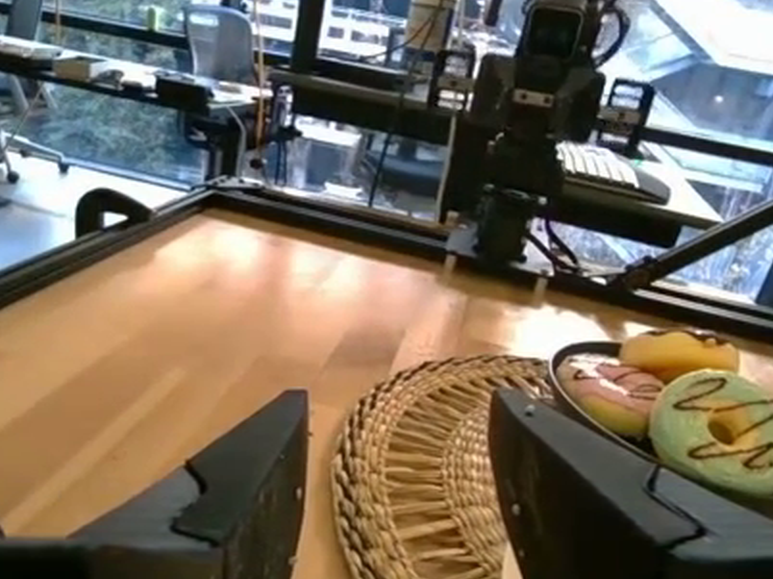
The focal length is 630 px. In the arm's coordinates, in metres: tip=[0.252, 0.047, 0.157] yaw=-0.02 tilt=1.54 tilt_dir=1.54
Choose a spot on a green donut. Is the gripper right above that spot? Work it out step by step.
Green donut: pixel (723, 435)
Going straight down, the gripper lands: below the image
Offset right in the image ≈ 0.254 m
Offset up in the image ≈ 0.240 m
Image right, in the arm's axes = (cos(yaw), sin(yaw)) = (cos(-0.02), sin(-0.02)) = (1.000, -0.020)
Image up, in the arm's axes = (-sin(yaw), cos(yaw)) = (0.020, 1.000)
Move = offset right · image right + offset up · image up = 0.254 · (1.000, -0.020) + 0.240 · (0.020, 1.000) = (0.259, 0.235) m
New position = tip + move = (0.252, 0.047) + (0.259, 0.235) = (0.511, 0.282) m
Length of the move = √(0.259² + 0.235²) = 0.350 m
Lined up (within 0.02 m)? 0.350 ≥ 0.02, so no
